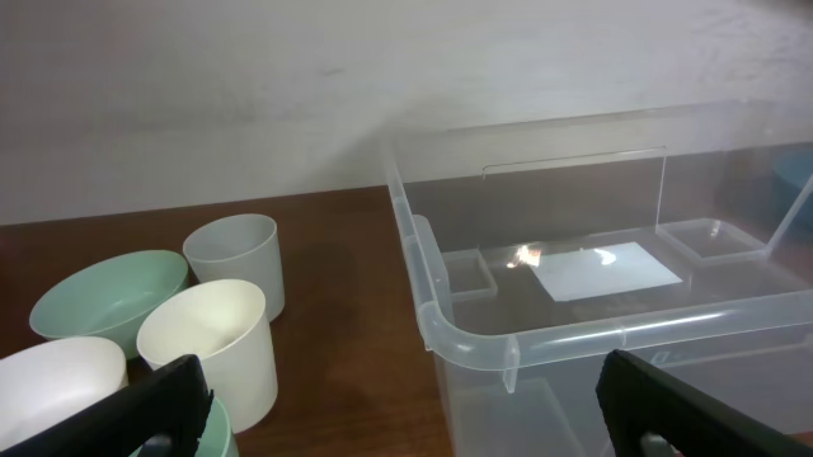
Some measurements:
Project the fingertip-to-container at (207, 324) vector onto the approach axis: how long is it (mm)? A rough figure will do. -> 162 mm
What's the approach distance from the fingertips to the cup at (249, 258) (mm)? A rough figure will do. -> 212 mm
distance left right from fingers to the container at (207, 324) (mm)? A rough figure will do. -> Left: 142 mm
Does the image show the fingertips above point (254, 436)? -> Yes
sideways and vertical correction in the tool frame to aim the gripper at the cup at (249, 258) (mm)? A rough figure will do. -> Left: 126 mm, then down: 92 mm
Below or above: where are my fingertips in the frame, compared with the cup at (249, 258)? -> Below
